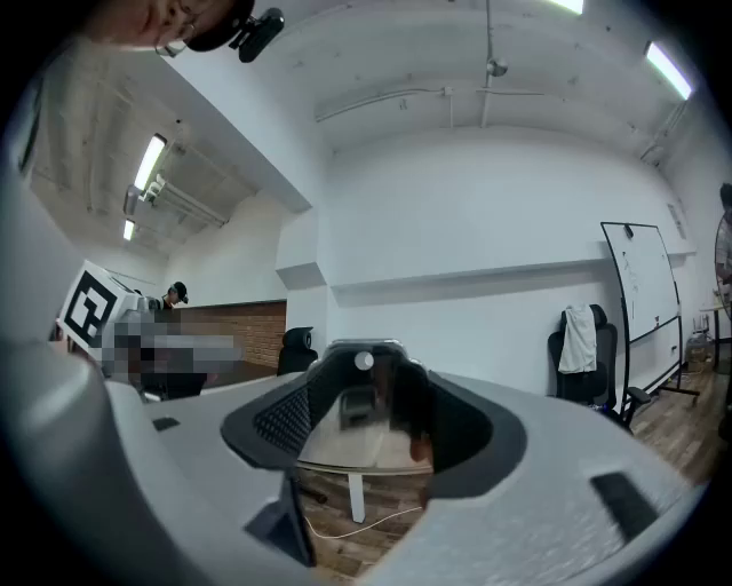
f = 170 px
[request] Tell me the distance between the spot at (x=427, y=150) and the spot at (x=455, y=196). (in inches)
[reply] The spot at (x=427, y=150) and the spot at (x=455, y=196) sit about 26.5 in from each other.
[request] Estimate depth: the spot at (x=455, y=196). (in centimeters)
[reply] The spot at (x=455, y=196) sits 119.0 cm from the camera.
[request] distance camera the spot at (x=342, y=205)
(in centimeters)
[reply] Along the camera's viewing axis, the spot at (x=342, y=205) is 149.2 cm out.
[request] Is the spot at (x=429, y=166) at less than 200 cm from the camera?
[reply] Yes.
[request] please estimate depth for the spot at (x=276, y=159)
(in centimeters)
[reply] From the lens, the spot at (x=276, y=159) is about 96.4 cm away.
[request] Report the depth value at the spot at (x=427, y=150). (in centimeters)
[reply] The camera sees the spot at (x=427, y=150) at a depth of 138.6 cm.
